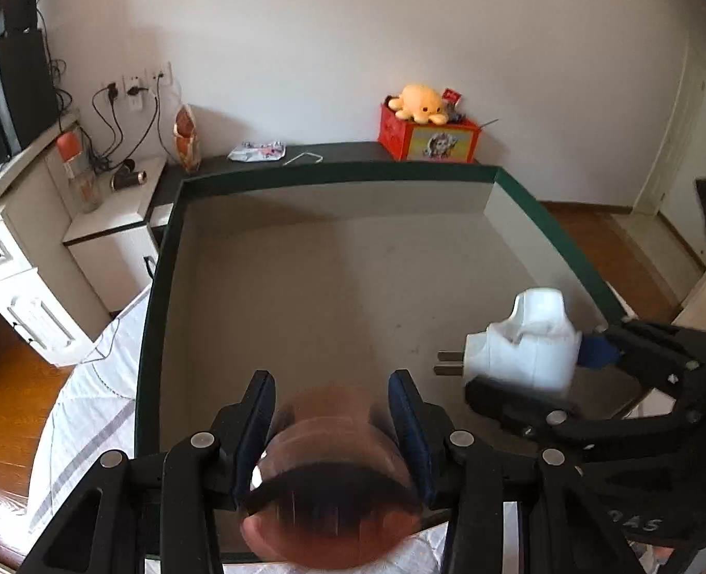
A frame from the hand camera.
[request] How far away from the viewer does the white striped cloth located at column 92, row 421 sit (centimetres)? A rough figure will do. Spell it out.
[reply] Thirteen centimetres
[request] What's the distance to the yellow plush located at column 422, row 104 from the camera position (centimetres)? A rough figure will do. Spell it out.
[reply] Eighty-nine centimetres
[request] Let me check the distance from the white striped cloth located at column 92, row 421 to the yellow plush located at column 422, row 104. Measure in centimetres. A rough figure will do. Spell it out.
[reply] One hundred nine centimetres
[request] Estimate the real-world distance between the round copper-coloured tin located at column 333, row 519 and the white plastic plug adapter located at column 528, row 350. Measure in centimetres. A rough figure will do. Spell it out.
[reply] Ten centimetres
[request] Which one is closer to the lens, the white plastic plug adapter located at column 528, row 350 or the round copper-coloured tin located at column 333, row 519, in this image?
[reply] The round copper-coloured tin
